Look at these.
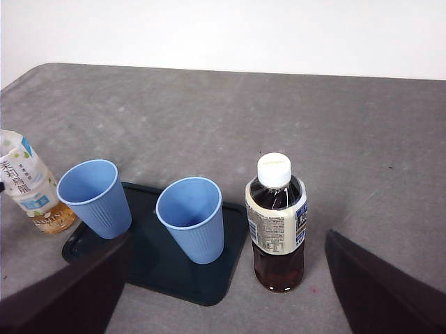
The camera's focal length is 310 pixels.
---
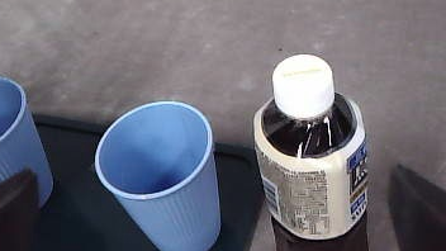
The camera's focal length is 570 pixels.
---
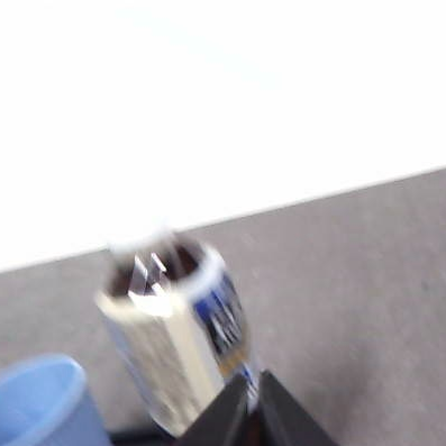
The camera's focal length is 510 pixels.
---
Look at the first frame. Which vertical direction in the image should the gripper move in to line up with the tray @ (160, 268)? Down.
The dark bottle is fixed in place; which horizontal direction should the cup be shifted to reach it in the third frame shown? Right.
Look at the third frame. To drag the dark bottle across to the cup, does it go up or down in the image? Down.
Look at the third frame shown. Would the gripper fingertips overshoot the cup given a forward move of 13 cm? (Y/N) Y.
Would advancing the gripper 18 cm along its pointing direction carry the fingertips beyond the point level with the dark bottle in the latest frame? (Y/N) Y.
